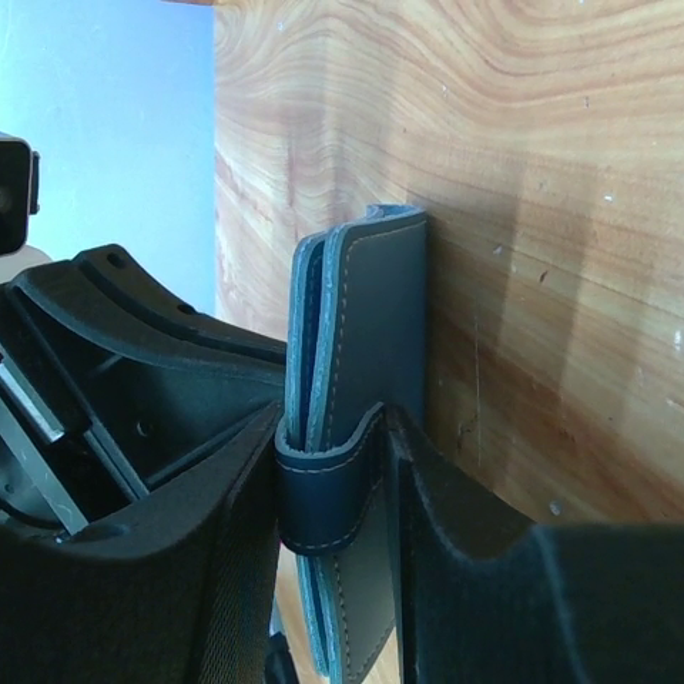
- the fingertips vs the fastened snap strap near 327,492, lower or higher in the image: higher
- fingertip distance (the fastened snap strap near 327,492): 3.3 centimeters
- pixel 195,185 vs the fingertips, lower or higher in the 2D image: higher
